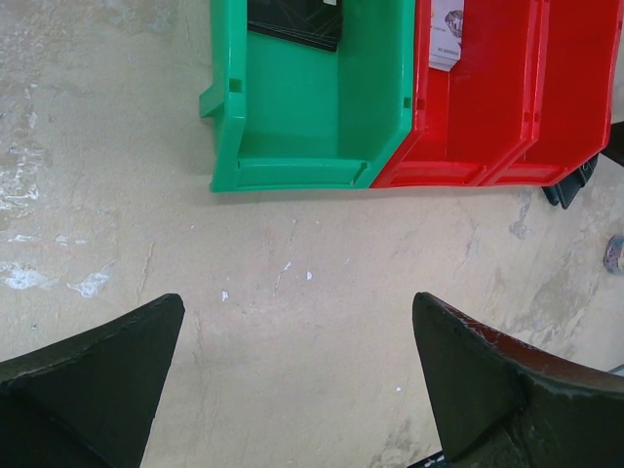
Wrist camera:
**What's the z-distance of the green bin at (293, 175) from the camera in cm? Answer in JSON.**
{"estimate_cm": 25.6}

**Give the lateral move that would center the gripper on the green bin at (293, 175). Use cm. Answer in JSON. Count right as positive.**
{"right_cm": -0.6}

